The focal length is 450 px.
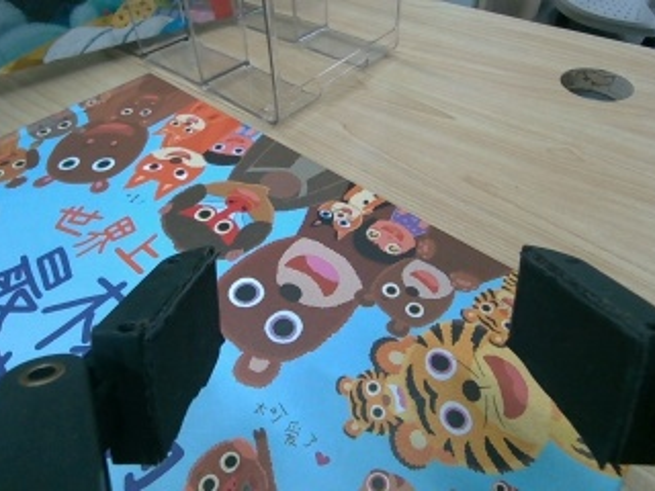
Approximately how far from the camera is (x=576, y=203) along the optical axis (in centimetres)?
24.0

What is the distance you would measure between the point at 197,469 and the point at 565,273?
9.4cm

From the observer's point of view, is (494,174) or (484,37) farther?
(484,37)

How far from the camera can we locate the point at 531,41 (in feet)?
1.236

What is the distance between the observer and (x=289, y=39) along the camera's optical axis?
0.390m

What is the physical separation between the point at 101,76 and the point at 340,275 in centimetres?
32.6

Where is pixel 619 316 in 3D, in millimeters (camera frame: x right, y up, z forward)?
(44, -11, 67)

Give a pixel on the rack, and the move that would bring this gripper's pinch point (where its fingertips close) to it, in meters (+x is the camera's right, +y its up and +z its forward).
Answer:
(275, 52), offset (-0.040, 0.121, 0.151)

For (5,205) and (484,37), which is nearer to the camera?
(5,205)

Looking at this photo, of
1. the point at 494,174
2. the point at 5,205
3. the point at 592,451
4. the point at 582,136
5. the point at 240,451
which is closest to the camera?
the point at 592,451

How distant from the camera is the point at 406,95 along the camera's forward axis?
0.324m

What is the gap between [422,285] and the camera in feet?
0.467

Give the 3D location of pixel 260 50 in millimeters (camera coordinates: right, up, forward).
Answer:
(-57, 169, 384)

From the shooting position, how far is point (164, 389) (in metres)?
0.068

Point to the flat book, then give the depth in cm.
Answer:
[101, 254], 15.6 cm

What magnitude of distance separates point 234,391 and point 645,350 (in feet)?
0.310

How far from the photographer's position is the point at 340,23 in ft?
1.371

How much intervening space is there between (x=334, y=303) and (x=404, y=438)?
0.146 feet

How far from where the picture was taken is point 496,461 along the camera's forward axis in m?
0.106
